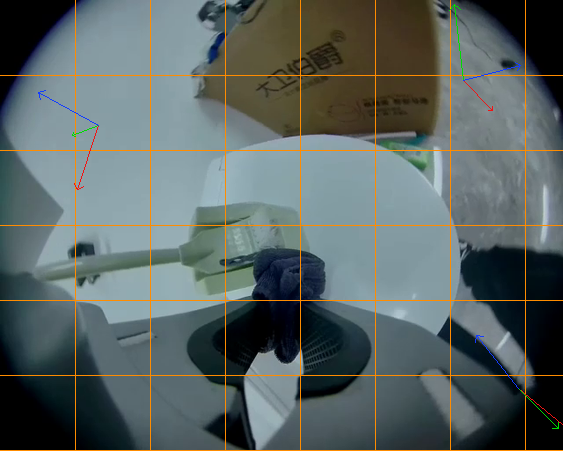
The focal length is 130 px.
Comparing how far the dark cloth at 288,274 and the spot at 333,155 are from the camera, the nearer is the dark cloth at 288,274.
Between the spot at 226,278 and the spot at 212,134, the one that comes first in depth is the spot at 226,278.
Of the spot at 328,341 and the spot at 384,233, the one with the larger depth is the spot at 384,233.
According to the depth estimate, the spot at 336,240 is 13 cm from the camera.
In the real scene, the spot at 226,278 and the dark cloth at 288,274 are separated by 7 cm, point to point.
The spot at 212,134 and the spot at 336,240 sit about 71 cm from each other.
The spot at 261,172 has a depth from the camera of 22 cm.
